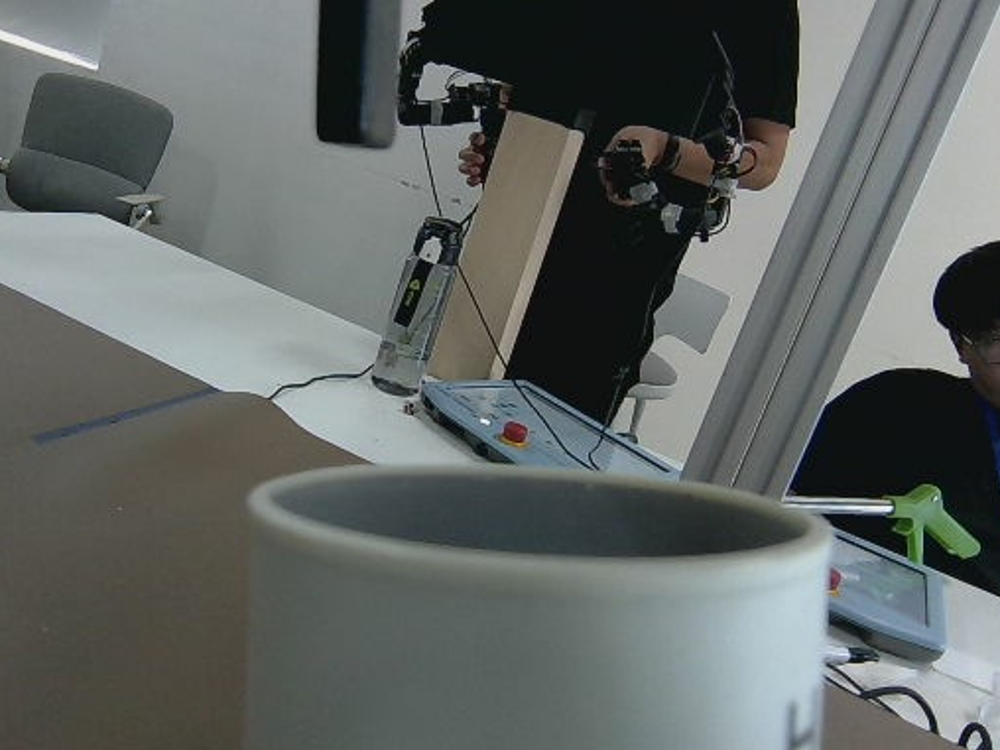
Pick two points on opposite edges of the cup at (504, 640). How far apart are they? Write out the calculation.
True span ~ 8.6 cm
Endpoints: (249, 640), (823, 640)
Span in pixels = 823 - 249 = 574 px
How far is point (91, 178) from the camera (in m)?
2.654
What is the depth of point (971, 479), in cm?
134.9
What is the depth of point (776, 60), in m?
1.551
